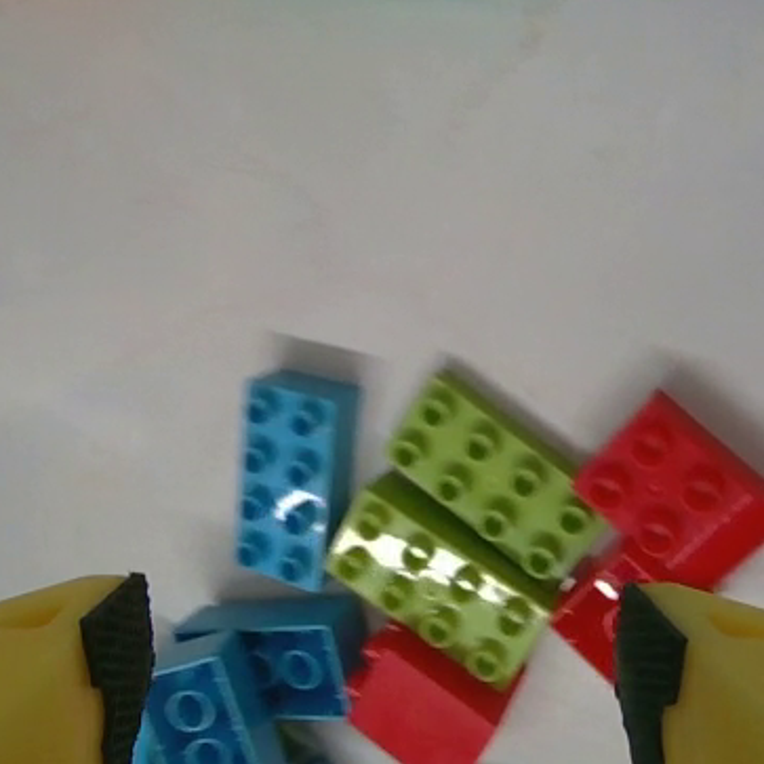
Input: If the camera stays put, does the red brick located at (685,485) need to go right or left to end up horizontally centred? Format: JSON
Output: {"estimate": "left"}
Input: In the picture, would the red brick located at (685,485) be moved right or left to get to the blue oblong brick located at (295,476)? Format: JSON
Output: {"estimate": "left"}
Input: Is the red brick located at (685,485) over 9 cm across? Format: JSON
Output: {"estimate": false}
